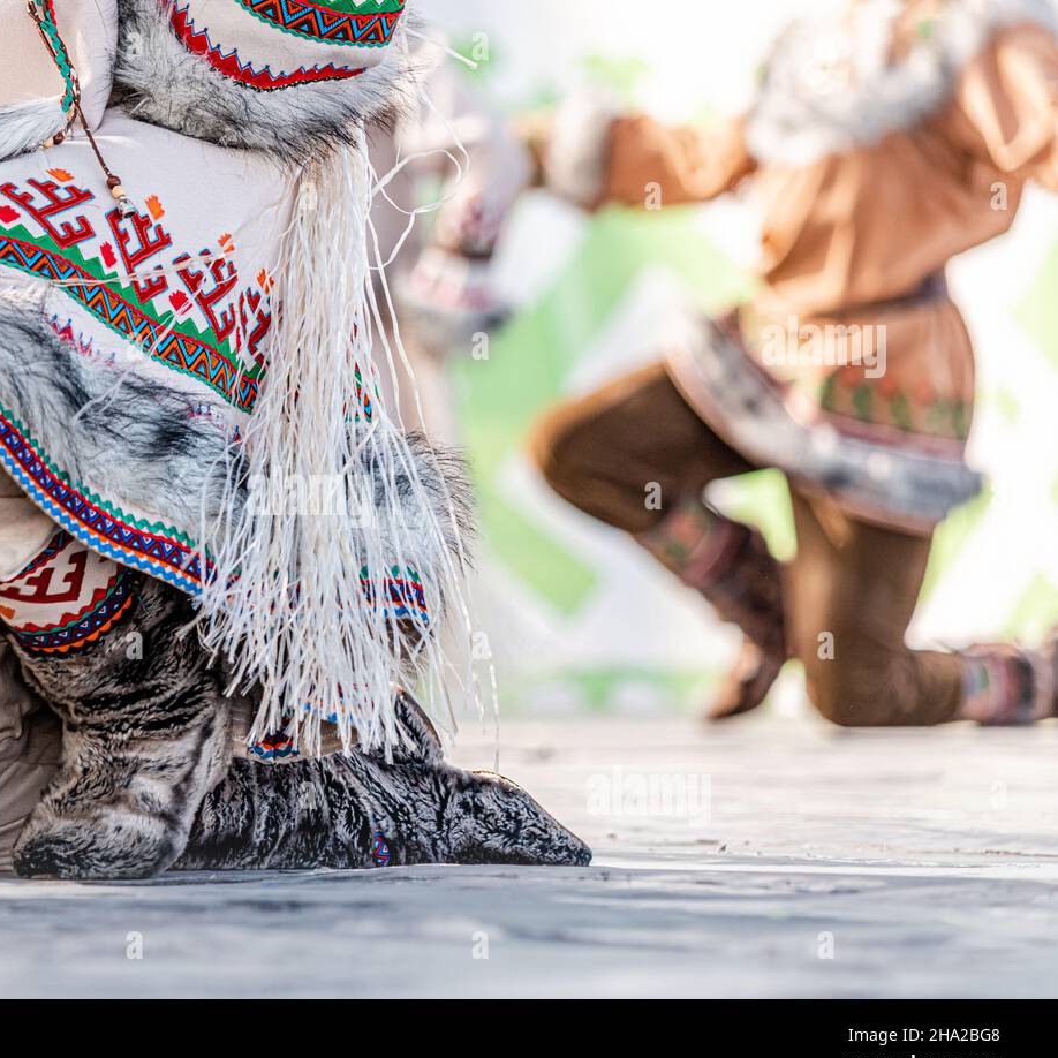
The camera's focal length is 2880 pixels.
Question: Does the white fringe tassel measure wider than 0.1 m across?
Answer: yes

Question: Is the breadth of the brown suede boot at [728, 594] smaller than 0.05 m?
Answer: no

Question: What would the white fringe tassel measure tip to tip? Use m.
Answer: 0.47 m

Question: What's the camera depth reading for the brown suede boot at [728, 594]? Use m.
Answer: 4.54 m

